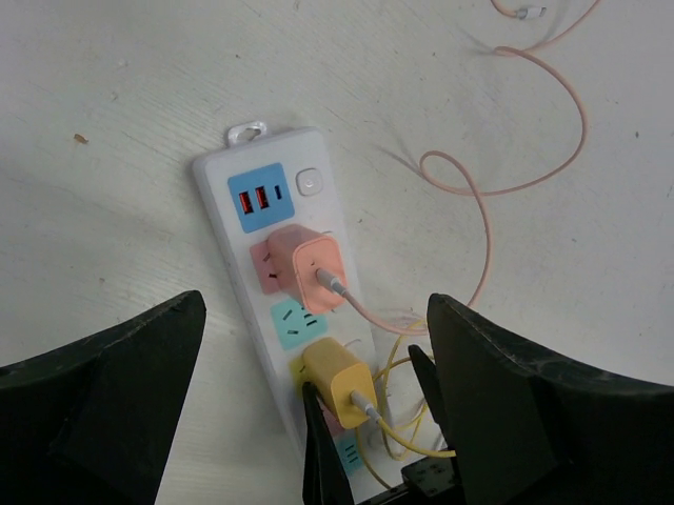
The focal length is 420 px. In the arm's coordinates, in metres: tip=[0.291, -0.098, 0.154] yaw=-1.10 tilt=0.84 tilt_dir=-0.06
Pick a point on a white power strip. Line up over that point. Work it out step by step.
White power strip: at (243, 158)
Spot straight below the gripper: (227, 253)
Offset right in the picture: about 0.011 m
Offset up in the picture: about 0.056 m
Picture right, in the arm's axes = (cos(yaw), sin(yaw)) = (cos(-1.10), sin(-1.10)) = (0.454, -0.891)
Picture up, in the arm's axes = (-sin(yaw), cos(yaw)) = (0.891, 0.454)
Move = offset right * picture right + offset up * picture up = 0.011 * (0.454, -0.891) + 0.056 * (0.891, 0.454) = (0.055, 0.016) m
Goal = tip + move = (0.291, -0.098) + (0.055, 0.016) = (0.346, -0.082) m
Length of the move = sqrt(0.055^2 + 0.016^2) = 0.057 m
Already lined up (within 0.02 m)? 0.057 >= 0.02, so no
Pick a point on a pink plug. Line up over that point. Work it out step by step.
Pink plug: at (305, 264)
Spot straight below the gripper: (227, 253)
Offset right in the picture: about 0.028 m
Offset up in the picture: about -0.001 m
Picture right, in the arm's axes = (cos(yaw), sin(yaw)) = (cos(-1.10), sin(-1.10)) = (0.454, -0.891)
Picture up, in the arm's axes = (-sin(yaw), cos(yaw)) = (0.891, 0.454)
Move = offset right * picture right + offset up * picture up = 0.028 * (0.454, -0.891) + (-0.001) * (0.891, 0.454) = (0.012, -0.025) m
Goal = tip + move = (0.291, -0.098) + (0.012, -0.025) = (0.303, -0.123) m
Length of the move = sqrt(0.012^2 + (-0.025)^2) = 0.028 m
Already lined up (within 0.02 m)? 0.028 >= 0.02, so no
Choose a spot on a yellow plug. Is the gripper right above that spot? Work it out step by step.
Yellow plug: at (338, 381)
Spot straight below the gripper: (227, 253)
Offset right in the picture: about 0.050 m
Offset up in the picture: about -0.074 m
Picture right, in the arm's axes = (cos(yaw), sin(yaw)) = (cos(-1.10), sin(-1.10)) = (0.454, -0.891)
Picture up, in the arm's axes = (-sin(yaw), cos(yaw)) = (0.891, 0.454)
Move = offset right * picture right + offset up * picture up = 0.050 * (0.454, -0.891) + (-0.074) * (0.891, 0.454) = (-0.043, -0.078) m
Goal = tip + move = (0.291, -0.098) + (-0.043, -0.078) = (0.248, -0.176) m
Length of the move = sqrt((-0.043)^2 + (-0.078)^2) = 0.089 m
Lined up (within 0.02 m)? 0.089 >= 0.02, so no
